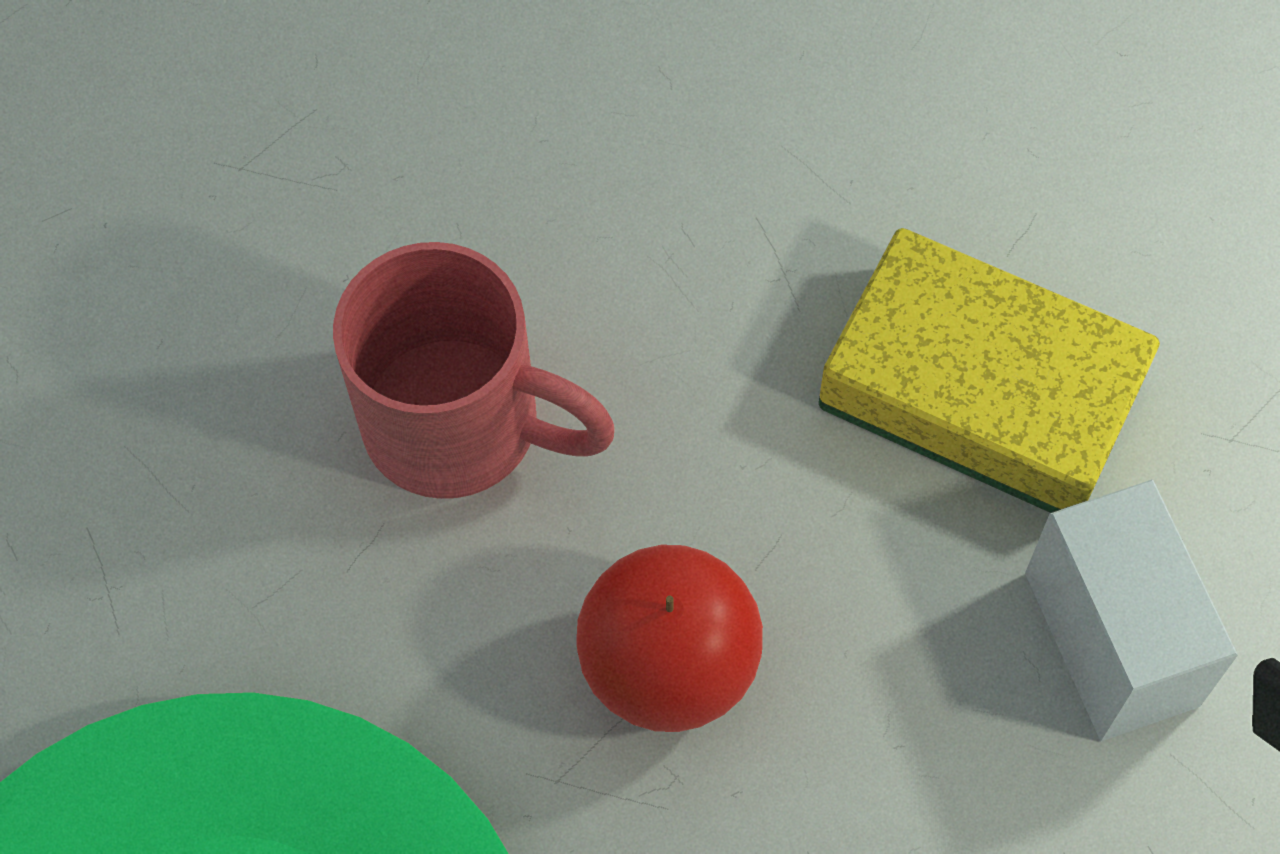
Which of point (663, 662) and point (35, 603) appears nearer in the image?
point (663, 662)

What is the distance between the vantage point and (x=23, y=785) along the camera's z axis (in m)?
0.790

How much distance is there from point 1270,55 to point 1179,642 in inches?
11.72

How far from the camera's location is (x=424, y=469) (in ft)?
2.714

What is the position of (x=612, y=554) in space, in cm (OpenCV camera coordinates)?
(-1.0, 4.8, 84.2)

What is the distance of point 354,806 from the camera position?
0.791m

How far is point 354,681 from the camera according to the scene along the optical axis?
2.696 ft

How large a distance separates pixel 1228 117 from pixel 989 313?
0.159 meters

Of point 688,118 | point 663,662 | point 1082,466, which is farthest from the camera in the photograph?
point 688,118

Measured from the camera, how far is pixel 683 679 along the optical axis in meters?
0.764

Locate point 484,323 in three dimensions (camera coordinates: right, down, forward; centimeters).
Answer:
(-6.0, -4.0, 85.3)

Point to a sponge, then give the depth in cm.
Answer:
(986, 372), 83.4 cm

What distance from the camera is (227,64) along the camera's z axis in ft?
3.069

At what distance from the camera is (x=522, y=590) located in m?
0.836

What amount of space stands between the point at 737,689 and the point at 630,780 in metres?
0.059

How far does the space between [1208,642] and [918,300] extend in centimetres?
17.4

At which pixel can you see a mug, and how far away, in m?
[445,353], 0.873 m

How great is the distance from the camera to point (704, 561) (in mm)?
783

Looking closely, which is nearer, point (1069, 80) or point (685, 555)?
point (685, 555)
